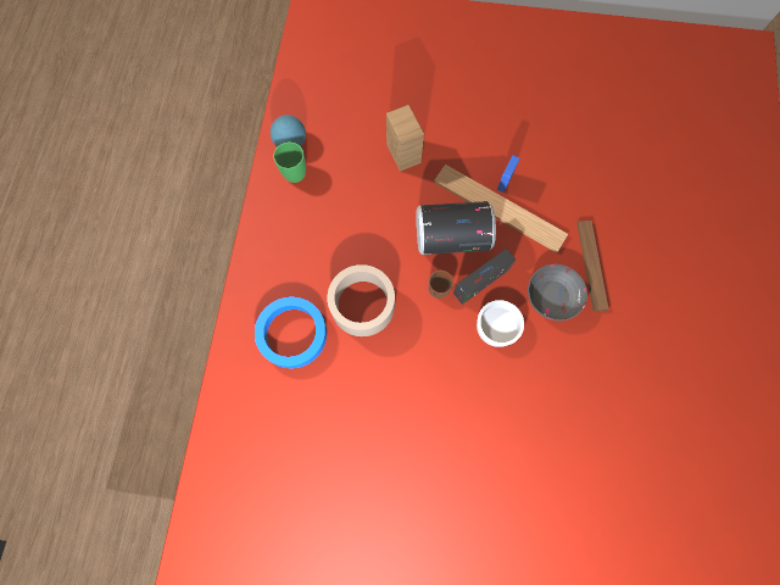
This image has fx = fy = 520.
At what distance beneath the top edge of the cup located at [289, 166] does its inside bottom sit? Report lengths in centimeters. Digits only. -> 5
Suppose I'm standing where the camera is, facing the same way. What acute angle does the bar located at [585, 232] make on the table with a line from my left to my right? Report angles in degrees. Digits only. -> 86
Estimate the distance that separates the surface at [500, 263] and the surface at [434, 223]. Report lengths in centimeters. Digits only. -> 11
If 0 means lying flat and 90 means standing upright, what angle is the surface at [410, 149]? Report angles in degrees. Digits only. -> 90
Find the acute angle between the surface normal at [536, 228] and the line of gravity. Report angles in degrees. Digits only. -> 0
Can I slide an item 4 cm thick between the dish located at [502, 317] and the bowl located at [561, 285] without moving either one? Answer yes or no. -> No
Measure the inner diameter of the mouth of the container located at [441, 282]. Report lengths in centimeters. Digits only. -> 3
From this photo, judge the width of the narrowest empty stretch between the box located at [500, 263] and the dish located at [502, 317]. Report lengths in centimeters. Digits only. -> 2
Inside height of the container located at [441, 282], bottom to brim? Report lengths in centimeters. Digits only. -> 3
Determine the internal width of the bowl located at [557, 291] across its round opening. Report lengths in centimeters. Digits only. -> 8
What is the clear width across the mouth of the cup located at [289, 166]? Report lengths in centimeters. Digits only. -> 4
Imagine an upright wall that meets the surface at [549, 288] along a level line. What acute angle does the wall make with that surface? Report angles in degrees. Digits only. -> 89
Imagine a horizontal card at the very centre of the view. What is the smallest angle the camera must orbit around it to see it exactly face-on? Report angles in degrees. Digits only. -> 16
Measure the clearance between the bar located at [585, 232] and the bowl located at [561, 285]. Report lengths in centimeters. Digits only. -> 2
